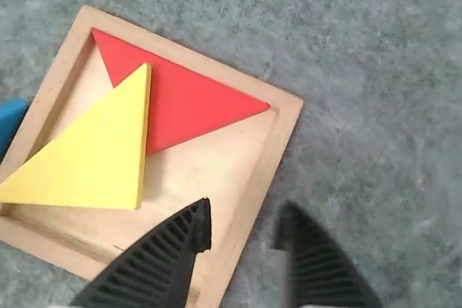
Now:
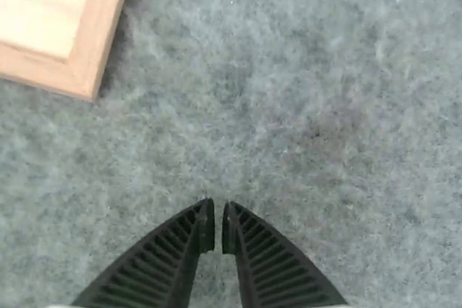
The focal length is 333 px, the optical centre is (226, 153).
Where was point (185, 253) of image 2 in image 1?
on the gripper
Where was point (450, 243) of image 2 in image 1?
out of view
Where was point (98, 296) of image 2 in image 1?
on the gripper
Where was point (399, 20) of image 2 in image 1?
out of view
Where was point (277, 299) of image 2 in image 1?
on the gripper
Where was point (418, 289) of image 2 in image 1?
out of view
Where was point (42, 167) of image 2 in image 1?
out of view
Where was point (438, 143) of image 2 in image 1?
out of view
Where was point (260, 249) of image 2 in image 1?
on the gripper
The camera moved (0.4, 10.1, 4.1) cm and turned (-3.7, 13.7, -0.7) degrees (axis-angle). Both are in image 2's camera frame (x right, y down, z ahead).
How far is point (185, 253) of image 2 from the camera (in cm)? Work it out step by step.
Same point in image 1: it moves with the camera, so can't triangulate
Depth ≈ 10.0 cm
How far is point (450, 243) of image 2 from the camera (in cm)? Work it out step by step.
Same point in image 1: out of view, so can't triangulate
Depth ≈ 16.6 cm
